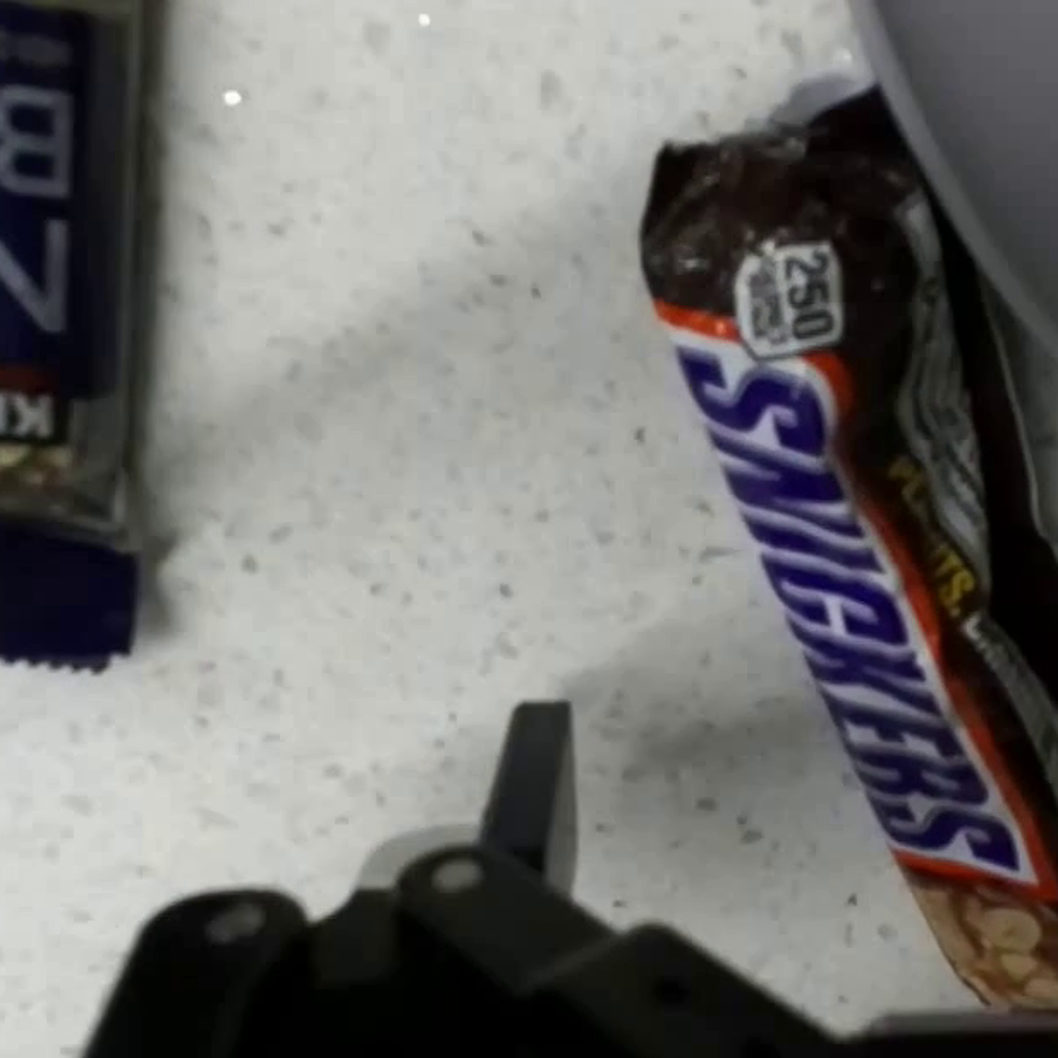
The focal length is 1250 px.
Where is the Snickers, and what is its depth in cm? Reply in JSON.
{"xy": [849, 593], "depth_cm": 14.4}
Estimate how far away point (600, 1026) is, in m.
0.09
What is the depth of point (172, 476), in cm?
15.6
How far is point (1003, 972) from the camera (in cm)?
17.0
